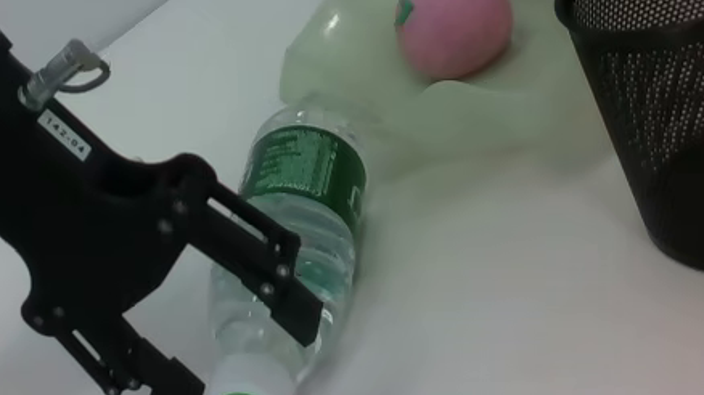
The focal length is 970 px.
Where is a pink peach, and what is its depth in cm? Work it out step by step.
Pixel: (455, 18)
Edge pixels: (395, 23), (514, 16)
Span in pixels = √((514 - 395)² + (23 - 16)²) = 119 px
Actual span ≈ 6.3 cm
Distance from the camera = focal length · actual span / span in pixels = 970 · 6.3 / 119 = 51.4 cm
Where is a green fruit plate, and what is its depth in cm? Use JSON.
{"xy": [479, 114], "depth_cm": 43.7}
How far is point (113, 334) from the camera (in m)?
0.355
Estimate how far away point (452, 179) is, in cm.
47.1
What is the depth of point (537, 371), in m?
0.347
